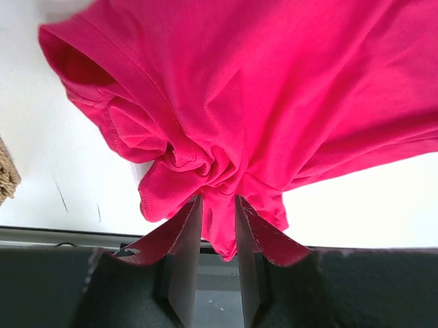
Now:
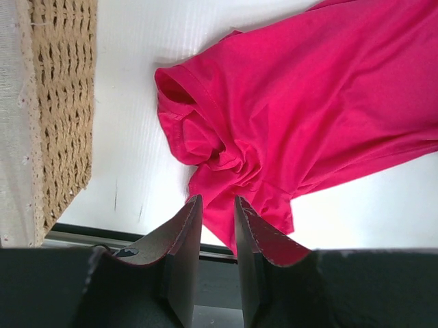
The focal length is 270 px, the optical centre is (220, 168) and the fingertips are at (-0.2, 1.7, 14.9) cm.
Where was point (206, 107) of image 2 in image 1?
[135, 88]
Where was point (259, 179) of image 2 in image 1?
[235, 180]
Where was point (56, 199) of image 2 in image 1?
out of view
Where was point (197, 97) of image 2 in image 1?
[116, 72]
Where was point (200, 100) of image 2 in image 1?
[123, 77]
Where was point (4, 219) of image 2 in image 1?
out of view
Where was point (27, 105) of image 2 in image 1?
out of view
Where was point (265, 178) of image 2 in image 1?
[247, 170]
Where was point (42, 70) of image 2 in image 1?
out of view
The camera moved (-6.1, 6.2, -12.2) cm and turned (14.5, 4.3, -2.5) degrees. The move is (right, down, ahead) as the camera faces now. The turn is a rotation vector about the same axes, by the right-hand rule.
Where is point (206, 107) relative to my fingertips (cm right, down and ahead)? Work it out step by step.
In image 1: (135, 88)
Lens distortion: small
Without the rotation = (135, 88) rotated by (-14.5, -4.3, 2.5) degrees = (118, 153)
Disparity in x = 118 - 206 = -88 px
Pixels from centre = 118 - 220 = -102 px
Depth = (focal length × move right - pixels from centre × move ahead) / disparity = (270 × (-6.1) - (-102) × (-12.2)) / (-88) = (-1647 - 1244.4) / (-88) = -2891.4 / (-88) = 32.9 cm
Right of the camera = (x - centre x) × depth / focal length = (206 - 220) × 32.9 / 270 = -1.7 cm
Down from the camera = (y - centre y) × depth / focal length = (107 - 168) × 32.9 / 270 = -7.4 cm
Offset = (right, down, depth) - fingertips = (-1.7, -7.4, 32.9) - (-0.2, 1.7, 14.9) = (-1.5, -9.1, 18.0) cm
Between the fingers? no
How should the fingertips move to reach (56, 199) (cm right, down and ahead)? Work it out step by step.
In image 1: out of view, so can't triangulate
Depth by eye ≈ 30.0 cm
Right of the camera ≈ -18.5 cm
Down from the camera ≈ 3.6 cm
Offset = (right, down, depth) - fingertips = (-18.5, 3.6, 30.0) - (-0.2, 1.7, 14.9) = (-18.3, 1.9, 15.1) cm
Between the fingers? no
